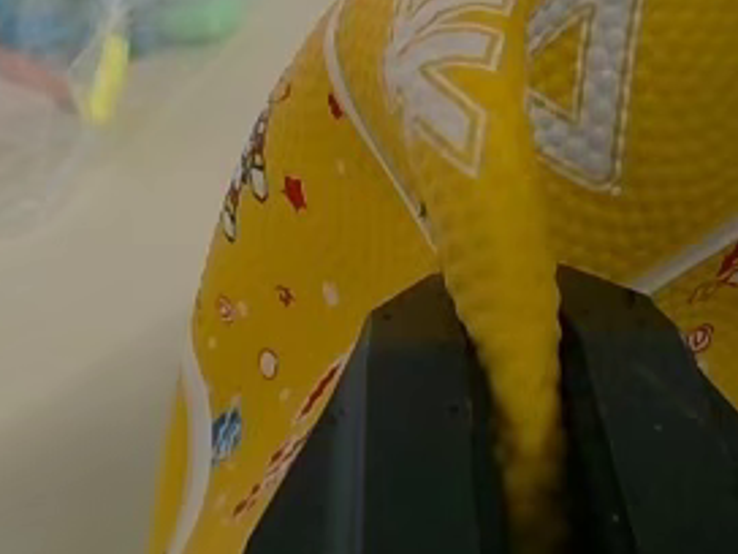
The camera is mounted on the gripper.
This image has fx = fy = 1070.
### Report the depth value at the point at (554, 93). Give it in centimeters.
10.0 cm

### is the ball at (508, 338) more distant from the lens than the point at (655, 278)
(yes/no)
no

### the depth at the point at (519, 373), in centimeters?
7.4 cm

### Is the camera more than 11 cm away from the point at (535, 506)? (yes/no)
no

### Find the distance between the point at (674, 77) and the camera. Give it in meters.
0.106 m

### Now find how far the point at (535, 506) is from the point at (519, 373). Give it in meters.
0.009 m

